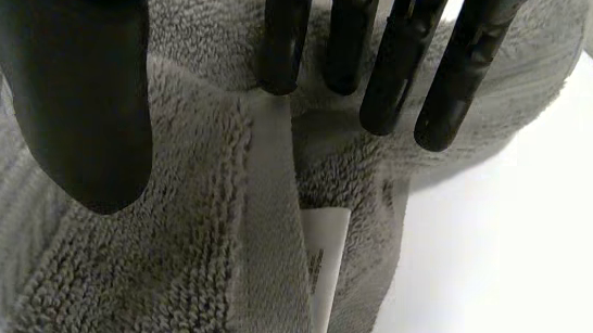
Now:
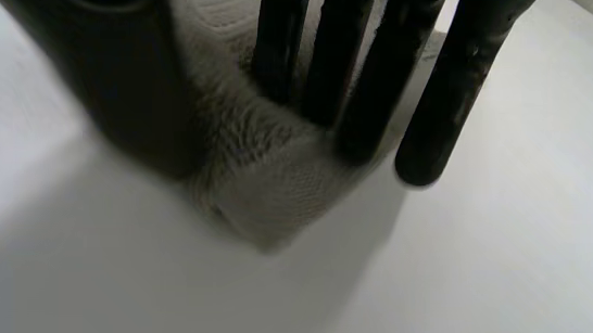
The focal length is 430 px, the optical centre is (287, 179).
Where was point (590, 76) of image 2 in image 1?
out of view
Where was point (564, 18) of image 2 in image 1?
out of view
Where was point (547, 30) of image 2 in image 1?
out of view
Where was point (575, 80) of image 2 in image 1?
out of view
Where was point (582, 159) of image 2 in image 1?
out of view
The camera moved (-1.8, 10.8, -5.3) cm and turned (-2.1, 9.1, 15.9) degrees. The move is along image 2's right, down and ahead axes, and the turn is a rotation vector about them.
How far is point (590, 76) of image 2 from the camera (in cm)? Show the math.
Same point in image 1: out of view, so can't triangulate
Depth by eye ≈ 43.1 cm
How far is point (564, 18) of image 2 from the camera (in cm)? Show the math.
Same point in image 1: out of view, so can't triangulate
Depth by eye ≈ 49.1 cm
